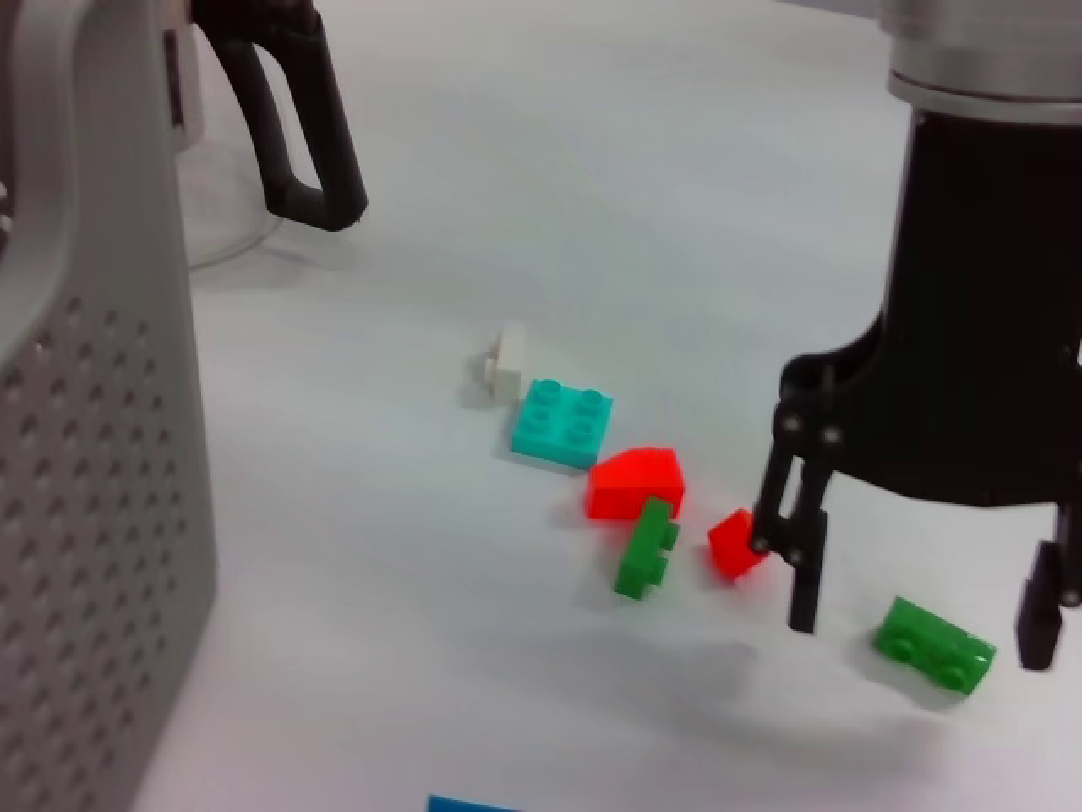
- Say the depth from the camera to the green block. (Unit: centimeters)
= 30.6
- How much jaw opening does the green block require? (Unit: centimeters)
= 1.7
